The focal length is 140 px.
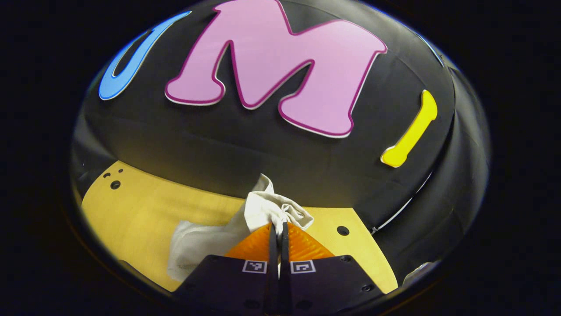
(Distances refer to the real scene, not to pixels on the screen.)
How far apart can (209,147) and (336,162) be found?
286mm

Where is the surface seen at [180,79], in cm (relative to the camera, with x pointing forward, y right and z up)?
(15.3, -16.9, 15.5)

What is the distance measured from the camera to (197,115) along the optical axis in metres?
0.212

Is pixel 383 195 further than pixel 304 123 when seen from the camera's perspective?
Yes

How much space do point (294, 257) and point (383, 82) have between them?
317 millimetres

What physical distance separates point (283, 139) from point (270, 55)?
172 millimetres

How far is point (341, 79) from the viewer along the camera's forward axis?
176 mm

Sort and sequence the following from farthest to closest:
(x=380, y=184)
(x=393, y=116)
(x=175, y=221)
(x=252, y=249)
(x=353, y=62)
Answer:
(x=380, y=184) → (x=175, y=221) → (x=393, y=116) → (x=353, y=62) → (x=252, y=249)

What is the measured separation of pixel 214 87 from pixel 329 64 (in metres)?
0.186

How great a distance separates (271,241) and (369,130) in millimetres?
285

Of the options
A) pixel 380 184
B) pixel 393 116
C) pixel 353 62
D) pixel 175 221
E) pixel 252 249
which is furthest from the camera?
pixel 380 184

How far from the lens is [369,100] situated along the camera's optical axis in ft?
0.658

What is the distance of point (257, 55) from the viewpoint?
0.491 feet

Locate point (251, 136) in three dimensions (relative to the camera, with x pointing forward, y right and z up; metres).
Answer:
(0.253, -0.054, 0.050)

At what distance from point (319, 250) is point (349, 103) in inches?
9.51

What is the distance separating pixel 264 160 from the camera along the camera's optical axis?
0.301 metres

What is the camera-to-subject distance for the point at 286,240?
0.310ft

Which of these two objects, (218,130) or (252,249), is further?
(218,130)

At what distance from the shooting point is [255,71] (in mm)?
168

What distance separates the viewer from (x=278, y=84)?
0.185 m

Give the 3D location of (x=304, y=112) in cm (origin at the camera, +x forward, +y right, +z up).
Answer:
(21.8, 4.0, 9.0)

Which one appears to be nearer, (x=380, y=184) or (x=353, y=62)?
(x=353, y=62)

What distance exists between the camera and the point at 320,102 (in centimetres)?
20.5
